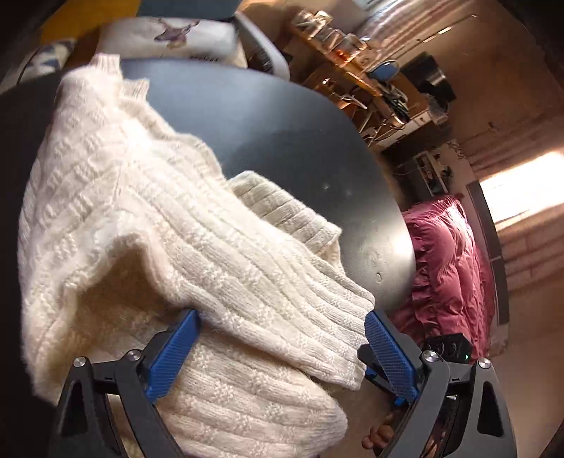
> In this photo, does the spot at pixel (313, 144) lie less than 640 millimeters from the point the shot was taken from? True or false?
true
> Estimate depth: the round table located at (282, 141). Answer in a sentence.
The distance from the camera to the round table located at (282, 141) is 317 millimeters.
> Estimate the distance from the camera to the spot at pixel (312, 174). Answer in a sentence.
From the lens, the spot at pixel (312, 174) is about 331 millimeters away.
> which of the spot at pixel (405, 149) and the spot at pixel (351, 87) does the camera see from farther away
Answer in a sentence.
Depth comparison of the spot at pixel (405, 149) and the spot at pixel (351, 87): the farther is the spot at pixel (405, 149).
> Give me the depth of the spot at pixel (278, 124). Answer in a sentence.
Along the camera's viewing axis, the spot at pixel (278, 124) is 326 millimeters out.
> how much deeper in the frame is the spot at pixel (452, 259) than the spot at pixel (446, 341)
Answer in a sentence.
The spot at pixel (452, 259) sits deeper in the scene than the spot at pixel (446, 341), by 597 millimeters.
